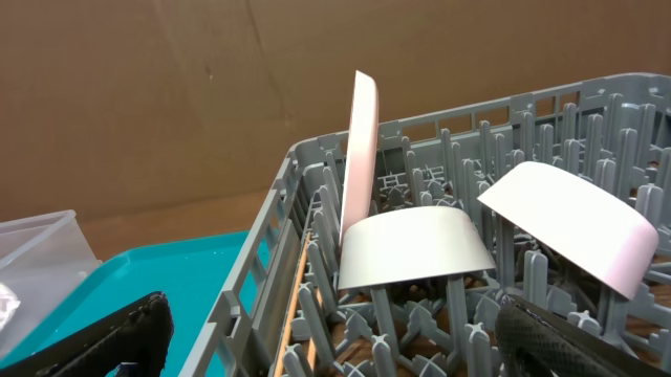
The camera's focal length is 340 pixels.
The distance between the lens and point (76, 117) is 630 mm.
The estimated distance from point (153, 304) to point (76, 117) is 714 mm.
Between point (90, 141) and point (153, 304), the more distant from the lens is point (90, 141).
